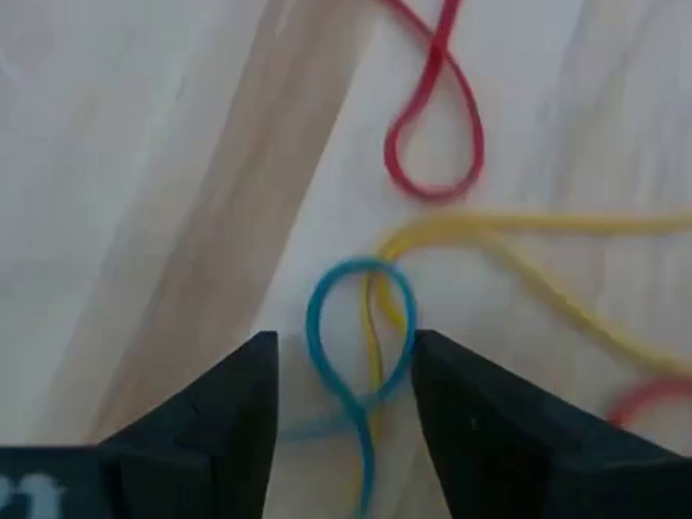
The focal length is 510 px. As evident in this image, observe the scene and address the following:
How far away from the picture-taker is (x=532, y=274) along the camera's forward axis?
110 mm

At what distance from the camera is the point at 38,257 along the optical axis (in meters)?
0.127

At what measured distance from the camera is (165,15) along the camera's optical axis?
0.442 ft

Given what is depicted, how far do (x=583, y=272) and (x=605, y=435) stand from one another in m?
0.050

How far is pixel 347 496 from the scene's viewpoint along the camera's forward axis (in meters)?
0.107

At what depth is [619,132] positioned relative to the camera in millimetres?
113

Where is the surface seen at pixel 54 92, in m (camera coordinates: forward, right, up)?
(0.135, -0.081, 0.046)

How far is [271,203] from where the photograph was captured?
12.1cm

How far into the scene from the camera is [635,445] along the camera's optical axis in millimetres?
64

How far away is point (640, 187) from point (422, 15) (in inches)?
2.46

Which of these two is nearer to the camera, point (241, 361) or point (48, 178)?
point (241, 361)

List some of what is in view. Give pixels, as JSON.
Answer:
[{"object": "yellow band", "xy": [555, 276]}]

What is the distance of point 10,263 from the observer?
127 millimetres

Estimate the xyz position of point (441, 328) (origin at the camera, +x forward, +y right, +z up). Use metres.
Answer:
(0.110, 0.020, -0.015)

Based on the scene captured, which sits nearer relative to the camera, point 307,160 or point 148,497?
point 148,497

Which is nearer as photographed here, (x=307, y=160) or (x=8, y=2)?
(x=307, y=160)

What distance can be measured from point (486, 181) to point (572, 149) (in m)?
0.019

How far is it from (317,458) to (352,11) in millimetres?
105
